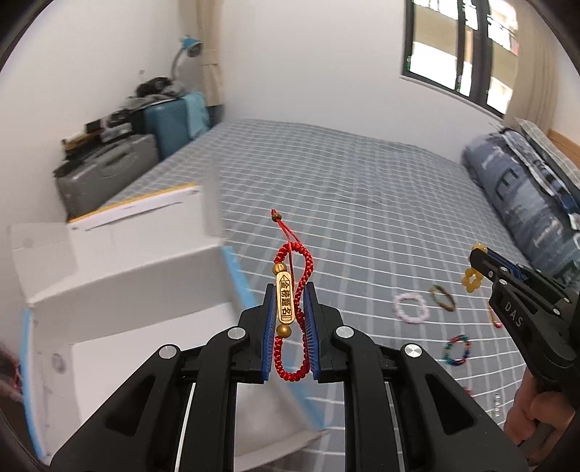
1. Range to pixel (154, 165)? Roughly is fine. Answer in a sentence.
Its depth is about 81 cm.
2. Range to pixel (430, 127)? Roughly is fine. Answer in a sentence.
Its depth is about 91 cm.
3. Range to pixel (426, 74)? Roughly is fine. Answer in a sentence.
Its depth is about 76 cm.
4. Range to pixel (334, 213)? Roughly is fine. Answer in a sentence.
Its depth is about 58 cm.
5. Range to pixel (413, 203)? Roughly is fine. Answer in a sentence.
Its depth is about 67 cm.
